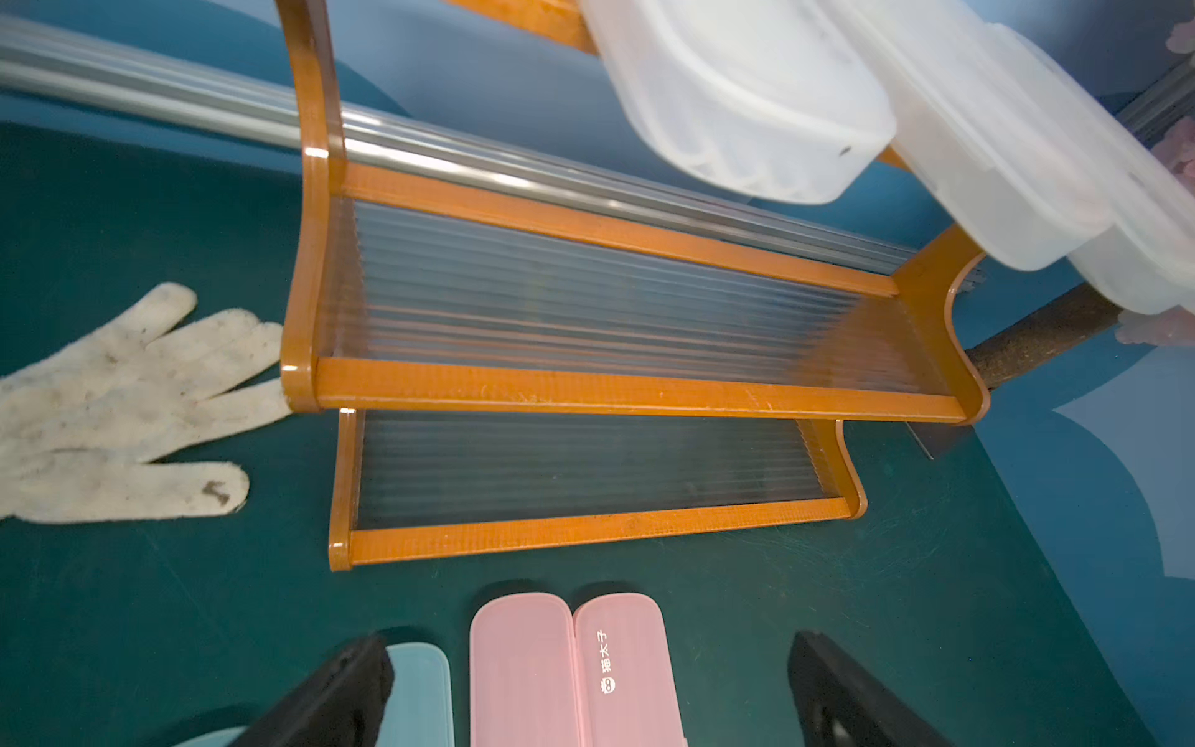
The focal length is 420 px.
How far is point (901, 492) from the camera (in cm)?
51.1
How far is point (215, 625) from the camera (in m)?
0.249
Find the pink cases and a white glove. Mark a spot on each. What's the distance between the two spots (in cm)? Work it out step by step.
Pink cases: at (572, 671), depth ≈ 29.2 cm
White glove: at (122, 401), depth ≈ 27.4 cm
Gap in the image plane ≈ 34.4 cm
Depth gap = 29.2 - 27.4 = 1.8 cm
Distance = sqrt(gap in the image plane^2 + depth gap^2) = sqrt(34.4^2 + 1.8^2) = 34.4 cm
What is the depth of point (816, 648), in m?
0.083
